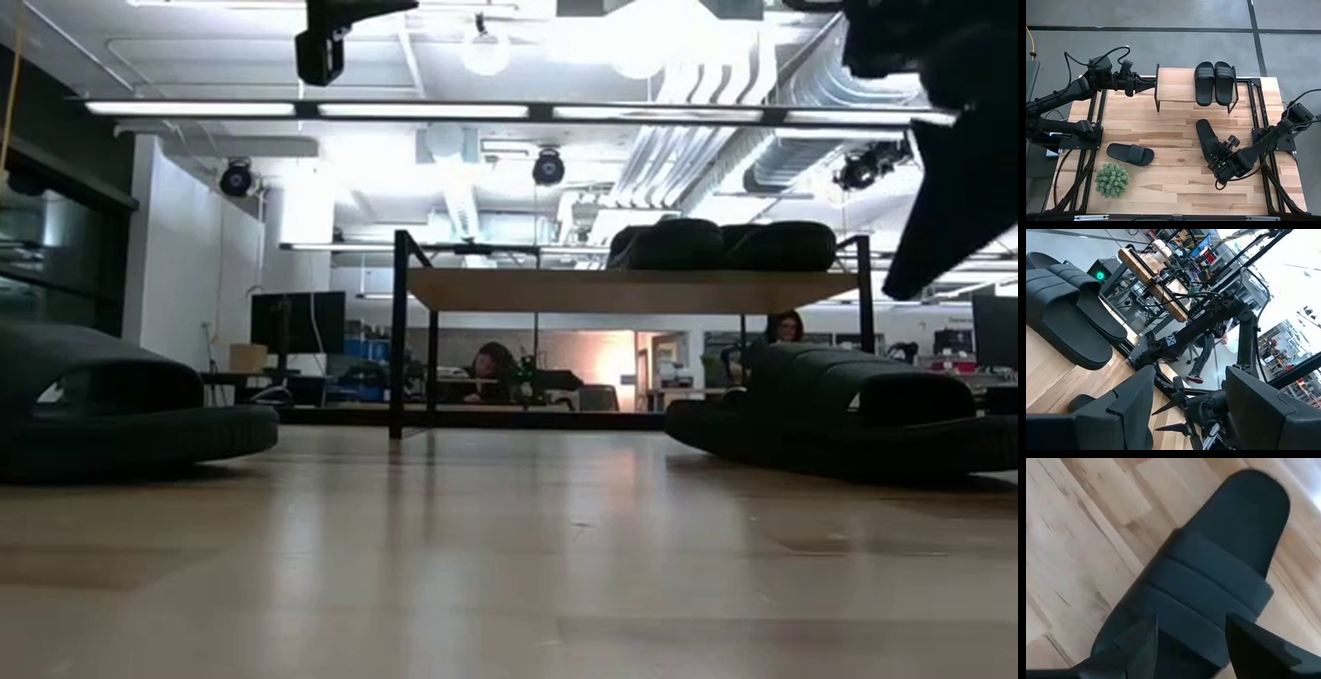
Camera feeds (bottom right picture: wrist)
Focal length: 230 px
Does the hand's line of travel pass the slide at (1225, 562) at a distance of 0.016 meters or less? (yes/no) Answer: no
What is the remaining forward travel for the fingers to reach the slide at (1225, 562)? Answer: 0.087 meters
